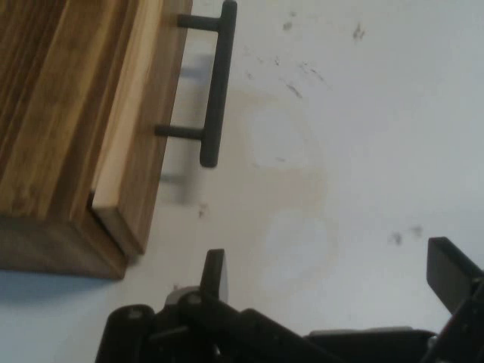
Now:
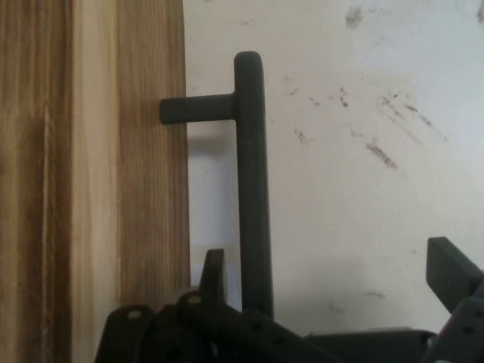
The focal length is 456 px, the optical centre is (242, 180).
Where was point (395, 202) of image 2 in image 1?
[299, 114]
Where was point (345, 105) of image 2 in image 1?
[277, 64]
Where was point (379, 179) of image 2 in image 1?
[291, 102]
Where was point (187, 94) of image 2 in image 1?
[185, 46]
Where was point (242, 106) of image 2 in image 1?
[223, 22]
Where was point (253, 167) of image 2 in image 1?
[224, 47]
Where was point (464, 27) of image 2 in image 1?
[346, 39]
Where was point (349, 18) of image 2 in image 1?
[285, 25]
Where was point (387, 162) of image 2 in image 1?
[297, 94]
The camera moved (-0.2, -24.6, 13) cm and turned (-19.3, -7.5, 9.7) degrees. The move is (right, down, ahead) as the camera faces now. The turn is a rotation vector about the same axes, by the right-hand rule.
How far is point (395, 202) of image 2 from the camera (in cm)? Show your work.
In image 1: (299, 114)
Lens distortion: small
Corrected for the turn = (299, 114) rotated by (19.3, 7.5, -9.7) degrees = (344, -77)
Parallax in y = -77 - 202 = -279 px
Pixels from centre = -77 - 180 = -257 px
Depth = (focal length * move down - pixels from centre * move ahead) / parallax = (456 * (-24.6) - (-257) * 13) / (-279) = (-11217.6 - (-3341)) / (-279) = -7876.6 / (-279) = 28.2 cm
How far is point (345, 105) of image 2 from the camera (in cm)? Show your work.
In image 1: (277, 64)
Lens distortion: small
Corrected for the turn = (277, 64) rotated by (19.3, 7.5, -9.7) degrees = (311, -137)
Parallax in y = -137 - 105 = -242 px
Pixels from centre = -137 - 180 = -317 px
Depth = (focal length * move down - pixels from centre * move ahead) / parallax = (456 * (-24.6) - (-317) * 13) / (-242) = (-11217.6 - (-4121)) / (-242) = -7096.6 / (-242) = 29.3 cm
